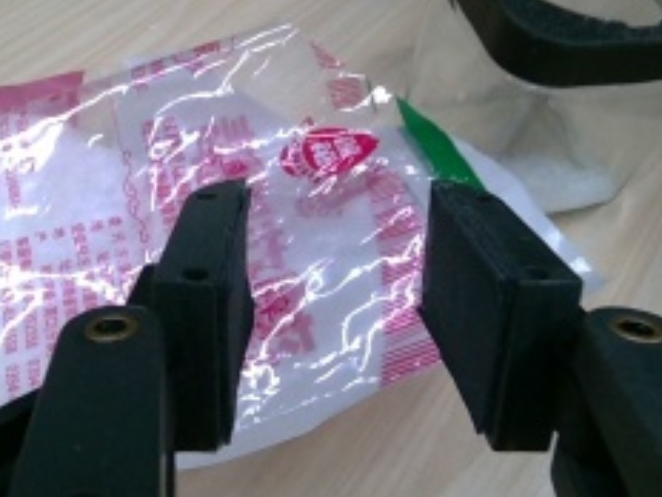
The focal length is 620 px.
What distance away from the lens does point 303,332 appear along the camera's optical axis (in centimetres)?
15.7

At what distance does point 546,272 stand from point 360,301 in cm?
8.2

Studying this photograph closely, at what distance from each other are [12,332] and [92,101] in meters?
0.07

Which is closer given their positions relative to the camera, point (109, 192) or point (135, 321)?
point (135, 321)

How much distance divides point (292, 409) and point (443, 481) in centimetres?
5.8

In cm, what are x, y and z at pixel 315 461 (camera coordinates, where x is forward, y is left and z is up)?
(17.7, 0.5, -6.0)

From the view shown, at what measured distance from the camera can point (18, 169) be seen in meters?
0.17

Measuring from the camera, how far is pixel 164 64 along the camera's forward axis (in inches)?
7.36

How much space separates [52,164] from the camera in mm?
176

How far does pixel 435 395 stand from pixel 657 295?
0.09 meters

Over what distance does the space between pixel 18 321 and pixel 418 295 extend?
0.344 feet

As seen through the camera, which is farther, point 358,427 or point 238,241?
point 358,427

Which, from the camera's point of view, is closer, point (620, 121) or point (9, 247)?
point (9, 247)

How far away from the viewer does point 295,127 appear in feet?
0.63

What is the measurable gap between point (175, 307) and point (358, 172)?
0.11 meters

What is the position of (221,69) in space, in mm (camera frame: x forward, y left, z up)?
(187, 34, 55)

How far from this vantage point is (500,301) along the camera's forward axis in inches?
3.16

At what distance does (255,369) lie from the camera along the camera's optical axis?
0.15m

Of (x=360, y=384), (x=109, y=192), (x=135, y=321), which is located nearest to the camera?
(x=135, y=321)

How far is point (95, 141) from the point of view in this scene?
0.584ft

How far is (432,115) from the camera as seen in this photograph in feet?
0.72

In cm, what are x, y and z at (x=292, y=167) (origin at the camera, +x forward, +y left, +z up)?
(18.6, 1.2, 2.5)

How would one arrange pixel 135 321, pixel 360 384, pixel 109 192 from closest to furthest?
pixel 135 321 → pixel 360 384 → pixel 109 192
